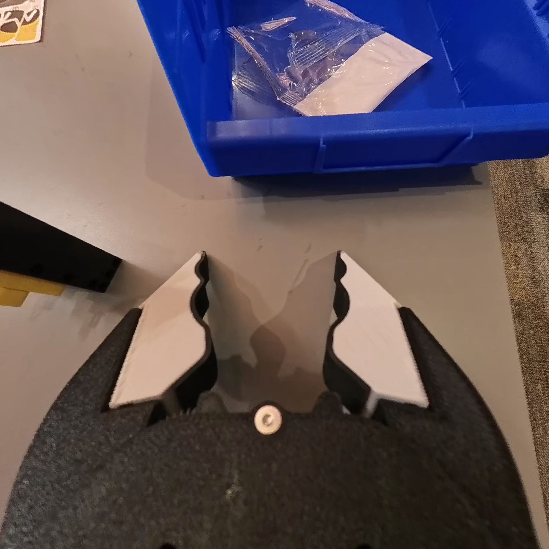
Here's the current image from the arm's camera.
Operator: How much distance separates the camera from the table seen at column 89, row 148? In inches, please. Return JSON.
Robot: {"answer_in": 6.8}
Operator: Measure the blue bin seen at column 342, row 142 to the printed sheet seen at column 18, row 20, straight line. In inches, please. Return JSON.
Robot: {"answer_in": 12.7}
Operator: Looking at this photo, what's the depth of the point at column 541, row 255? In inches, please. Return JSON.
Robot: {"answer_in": 35.6}
